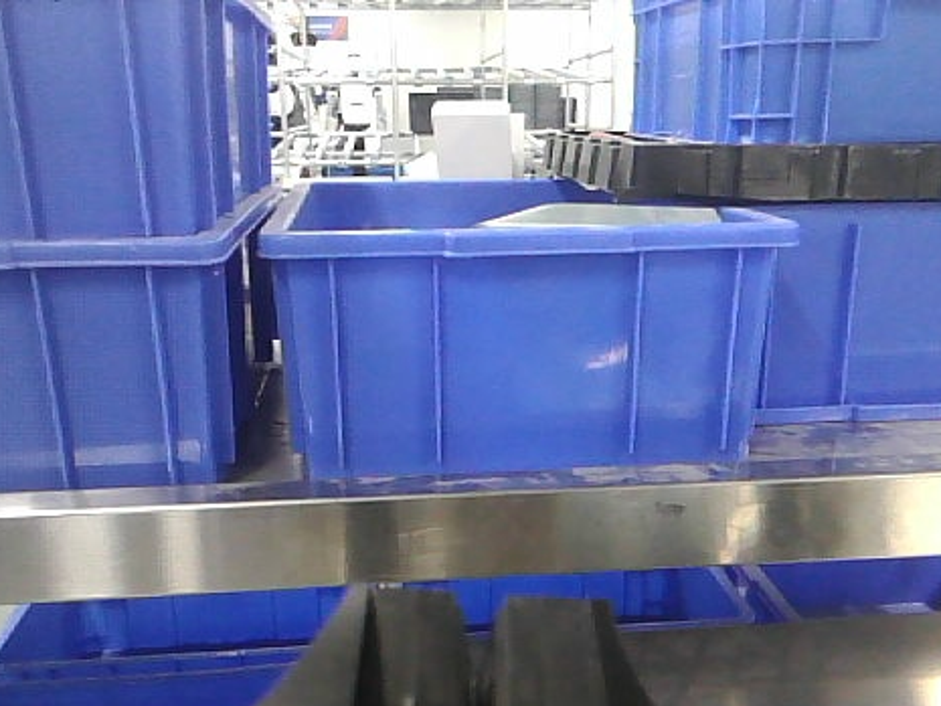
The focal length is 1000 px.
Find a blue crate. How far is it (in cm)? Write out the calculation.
Pixel: (456, 344)
Edge pixels: (280, 328), (761, 328)
Span in pixels = 761 − 280 = 481 px
Real span ≈ 31.2 cm
Distance from the camera = focal length × real span / span in pixels = 1000 × 31.2 / 481 = 64.9 cm
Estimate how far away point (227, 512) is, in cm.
61.7
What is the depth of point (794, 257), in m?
0.746
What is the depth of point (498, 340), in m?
0.644
